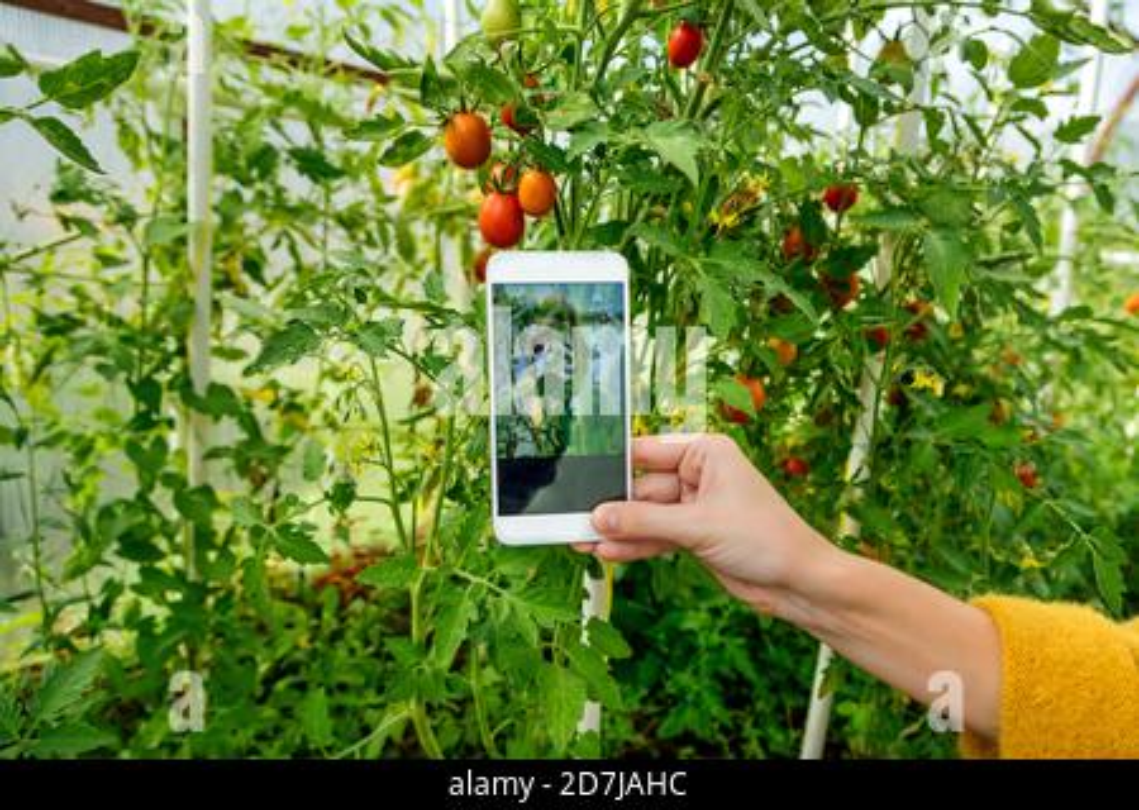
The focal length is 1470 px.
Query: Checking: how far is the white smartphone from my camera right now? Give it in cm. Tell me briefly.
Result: Depth: 70.9cm.
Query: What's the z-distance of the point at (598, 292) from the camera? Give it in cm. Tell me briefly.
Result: Somewhere near 71.7cm.
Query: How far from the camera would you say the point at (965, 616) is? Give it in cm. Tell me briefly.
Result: Approximately 68.0cm.
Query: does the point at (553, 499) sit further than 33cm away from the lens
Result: yes
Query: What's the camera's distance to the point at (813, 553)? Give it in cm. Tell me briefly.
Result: It's roughly 69.3cm from the lens.
